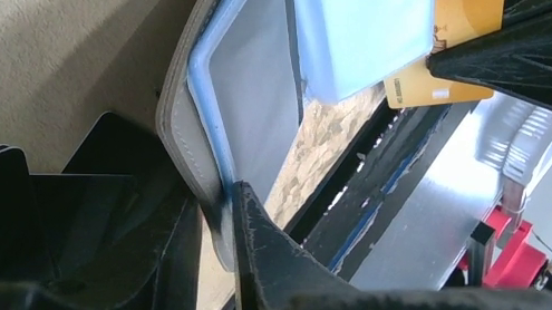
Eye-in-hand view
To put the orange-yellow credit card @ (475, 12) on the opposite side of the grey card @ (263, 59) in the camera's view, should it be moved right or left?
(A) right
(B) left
(B) left
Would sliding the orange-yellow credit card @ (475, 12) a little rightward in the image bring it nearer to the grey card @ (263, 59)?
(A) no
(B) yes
(A) no
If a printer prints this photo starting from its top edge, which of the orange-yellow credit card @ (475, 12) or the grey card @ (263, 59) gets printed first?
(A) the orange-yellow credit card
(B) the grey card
(A) the orange-yellow credit card
